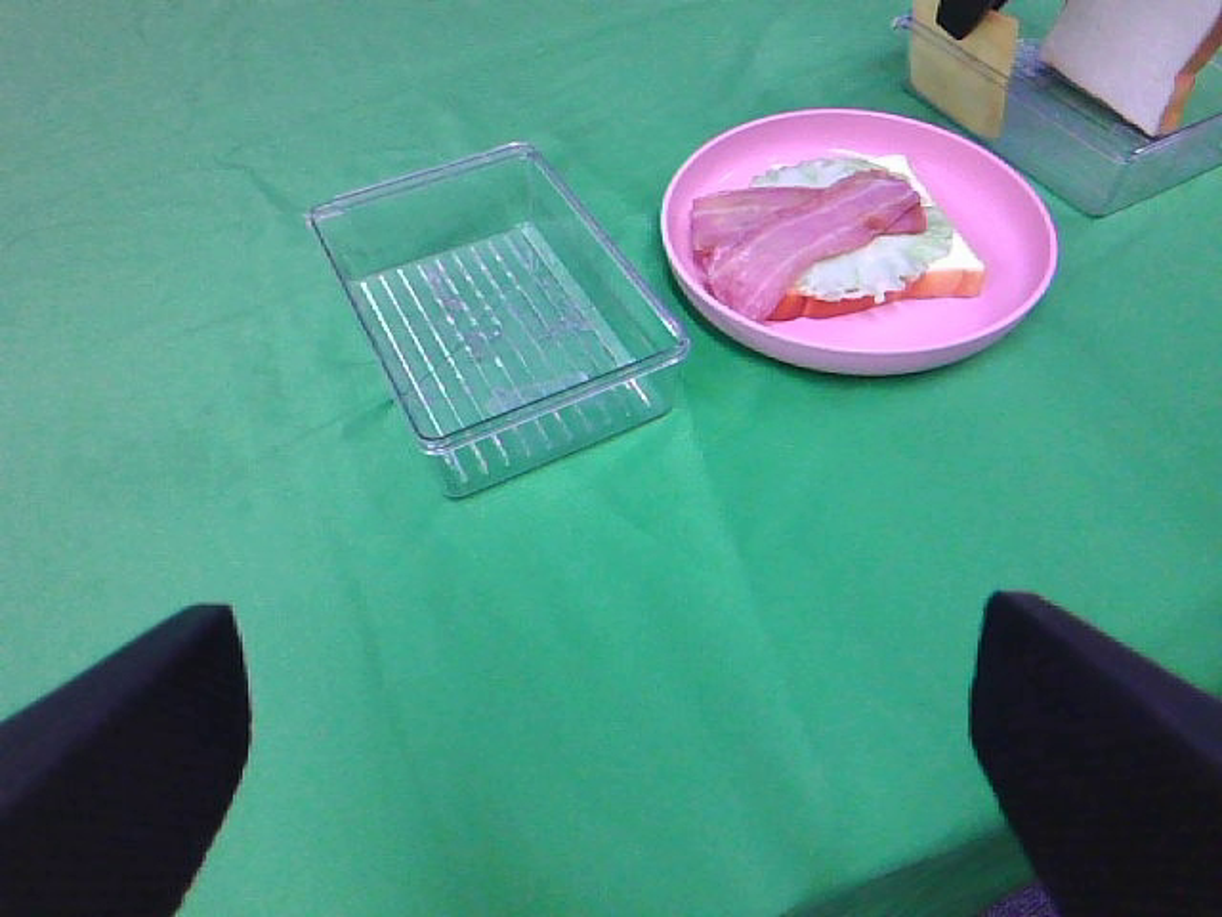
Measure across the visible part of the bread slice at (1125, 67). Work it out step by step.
Actual size ≈ 9.5 cm
Edges: (1054, 67), (1200, 67)
Apparent size = 1200 - 1054 = 146 px
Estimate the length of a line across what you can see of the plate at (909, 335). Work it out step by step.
Actual size ≈ 20.9 cm
Edges: (663, 241), (1056, 241)
Apparent size = 1056 - 663 = 393 px
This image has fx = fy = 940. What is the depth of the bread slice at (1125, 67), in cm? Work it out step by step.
Distance from the camera = focal length · actual size / apparent size = 940 · 9.5 / 146 = 61.2 cm
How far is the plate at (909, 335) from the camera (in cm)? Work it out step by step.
Distance from the camera = focal length · actual size / apparent size = 940 · 20.9 / 393 = 50.0 cm
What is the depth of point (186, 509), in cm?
44.1
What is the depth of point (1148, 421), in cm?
45.9
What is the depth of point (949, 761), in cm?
35.6
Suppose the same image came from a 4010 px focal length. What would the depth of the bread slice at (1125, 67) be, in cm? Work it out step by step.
Distance from the camera = focal length · actual size / apparent size = 4010 · 9.5 / 146 = 260.9 cm
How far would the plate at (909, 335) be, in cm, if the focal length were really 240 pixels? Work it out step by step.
Distance from the camera = focal length · actual size / apparent size = 240 · 20.9 / 393 = 12.8 cm
